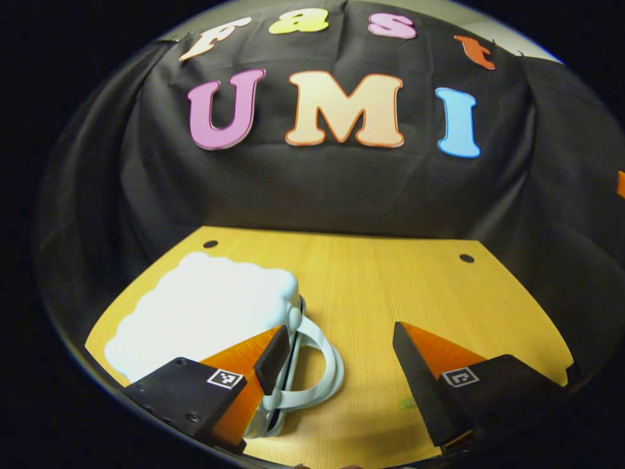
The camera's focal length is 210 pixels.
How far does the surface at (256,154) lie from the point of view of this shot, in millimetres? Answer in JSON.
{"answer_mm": 580}
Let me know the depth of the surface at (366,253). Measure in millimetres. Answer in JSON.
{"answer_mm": 589}
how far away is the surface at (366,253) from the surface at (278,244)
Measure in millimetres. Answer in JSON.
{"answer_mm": 275}
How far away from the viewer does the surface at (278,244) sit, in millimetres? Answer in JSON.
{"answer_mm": 651}
